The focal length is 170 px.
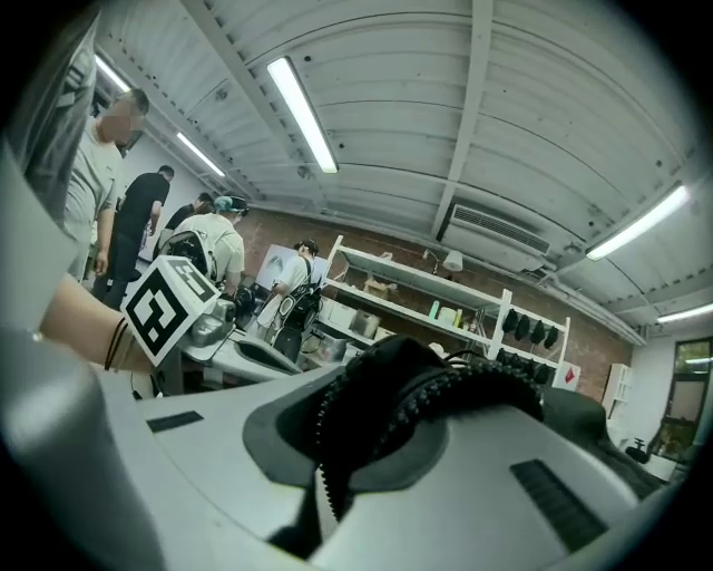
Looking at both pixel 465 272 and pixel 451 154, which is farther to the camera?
pixel 465 272

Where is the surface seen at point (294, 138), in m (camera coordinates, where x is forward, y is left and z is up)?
(1.761, 0.819, 1.902)

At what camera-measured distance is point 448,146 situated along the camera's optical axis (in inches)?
47.70

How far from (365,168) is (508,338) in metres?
2.817

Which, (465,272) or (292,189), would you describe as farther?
(292,189)

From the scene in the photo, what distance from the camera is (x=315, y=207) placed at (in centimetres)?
314.3

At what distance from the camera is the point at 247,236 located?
136.24 inches

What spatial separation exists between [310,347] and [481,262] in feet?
8.220

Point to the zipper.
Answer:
(426,394)

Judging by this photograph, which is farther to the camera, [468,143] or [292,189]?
[292,189]

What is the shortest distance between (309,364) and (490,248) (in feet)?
8.643

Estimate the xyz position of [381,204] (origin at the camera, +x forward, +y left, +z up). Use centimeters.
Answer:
(254.2, -40.0, 124.5)

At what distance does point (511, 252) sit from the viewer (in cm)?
164.3

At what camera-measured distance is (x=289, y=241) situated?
3.116 m

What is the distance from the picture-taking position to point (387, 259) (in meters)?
1.896

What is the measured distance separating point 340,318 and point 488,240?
6.480 ft

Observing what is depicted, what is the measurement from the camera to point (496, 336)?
1.353 m

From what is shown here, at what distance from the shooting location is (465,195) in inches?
65.28
